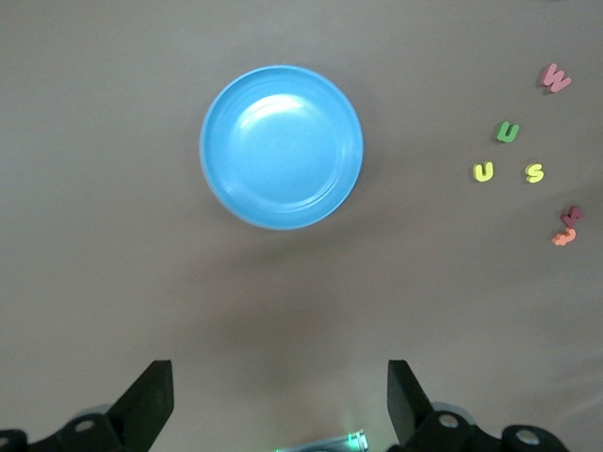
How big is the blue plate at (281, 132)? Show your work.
Actual span: about 19.7 cm
Edges: (281, 66), (281, 229)
Span in the image = 229 - 66 = 163 px
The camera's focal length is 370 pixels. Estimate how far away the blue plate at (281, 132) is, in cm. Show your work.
Distance from the camera = focal length * actual span / span in the image = 370 * 19.7 / 163 = 44.7 cm
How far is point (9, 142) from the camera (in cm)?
45.1
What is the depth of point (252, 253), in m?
0.514
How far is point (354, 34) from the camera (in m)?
0.430
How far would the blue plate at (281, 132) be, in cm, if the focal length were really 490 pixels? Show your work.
Distance from the camera = focal length * actual span / span in the image = 490 * 19.7 / 163 = 59.2 cm
